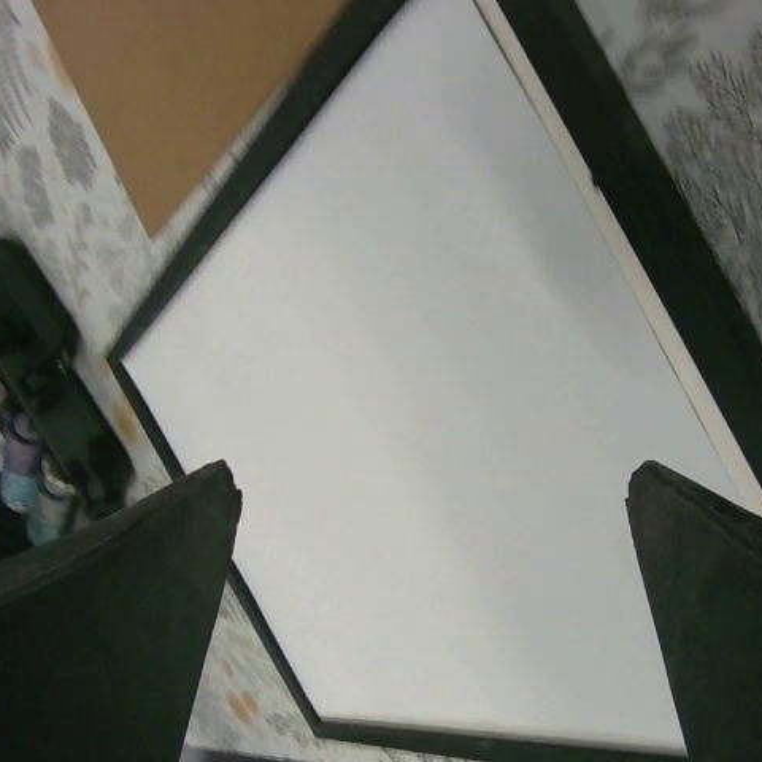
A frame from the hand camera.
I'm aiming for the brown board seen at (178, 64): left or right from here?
left

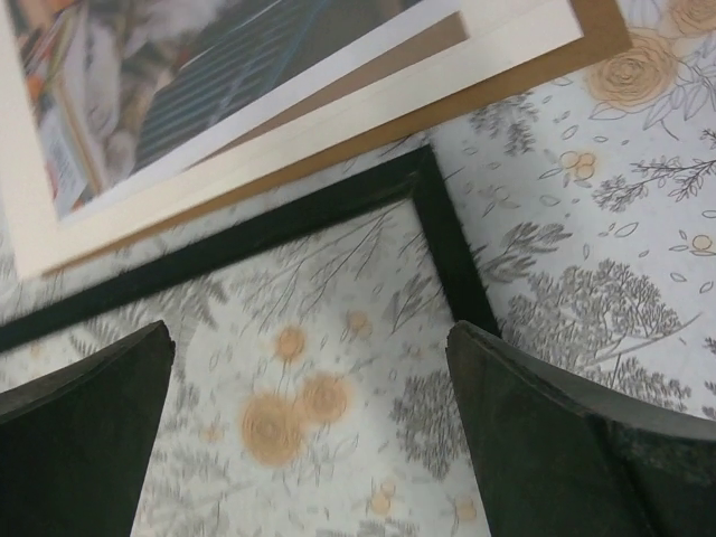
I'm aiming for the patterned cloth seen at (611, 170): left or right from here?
right

